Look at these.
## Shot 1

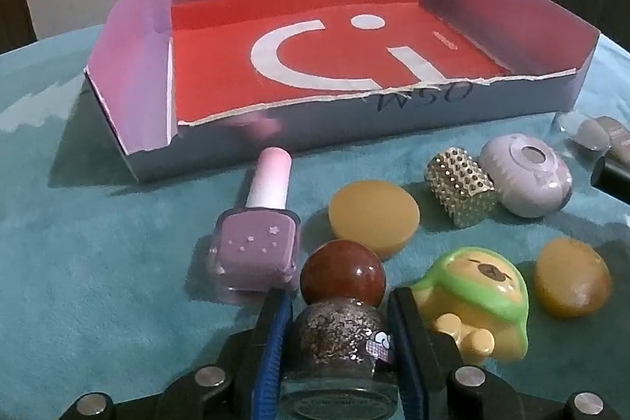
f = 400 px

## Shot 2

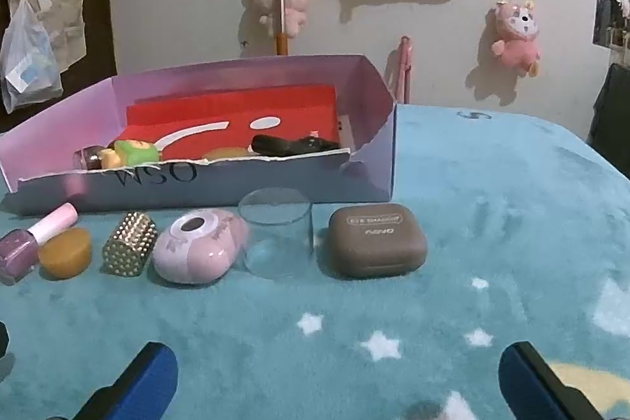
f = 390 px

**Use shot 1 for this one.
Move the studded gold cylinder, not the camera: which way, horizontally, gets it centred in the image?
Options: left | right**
left

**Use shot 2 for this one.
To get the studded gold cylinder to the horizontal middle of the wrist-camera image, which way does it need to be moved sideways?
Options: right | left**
right

